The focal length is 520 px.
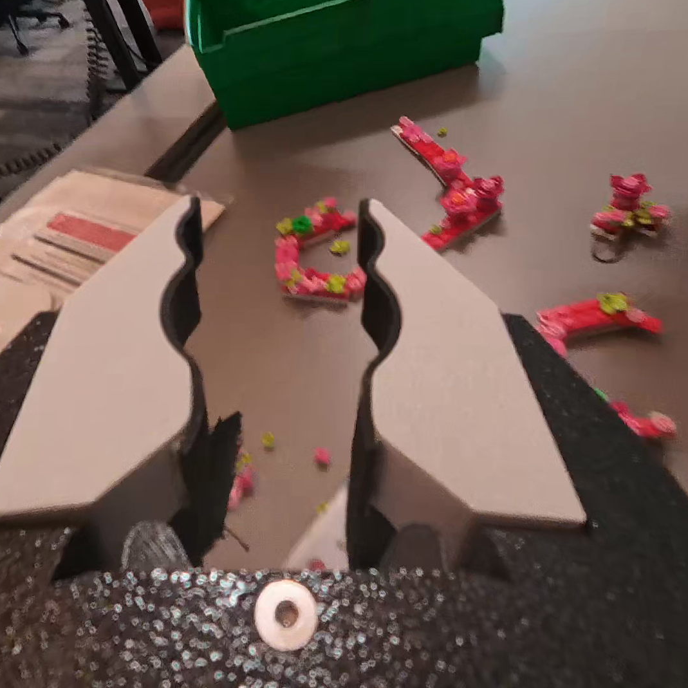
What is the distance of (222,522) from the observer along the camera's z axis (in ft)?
0.92

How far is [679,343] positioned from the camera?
12.24 inches

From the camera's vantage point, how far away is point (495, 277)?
35.1 cm

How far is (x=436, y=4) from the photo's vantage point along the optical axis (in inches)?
17.11

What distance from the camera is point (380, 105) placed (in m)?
0.49

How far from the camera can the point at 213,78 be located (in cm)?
44.3

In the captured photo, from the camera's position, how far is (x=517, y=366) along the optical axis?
88mm

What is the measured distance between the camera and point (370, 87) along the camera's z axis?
49.8cm

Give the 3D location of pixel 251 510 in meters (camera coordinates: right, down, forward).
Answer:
(-0.051, 0.083, 0.286)

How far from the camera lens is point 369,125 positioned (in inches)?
18.59
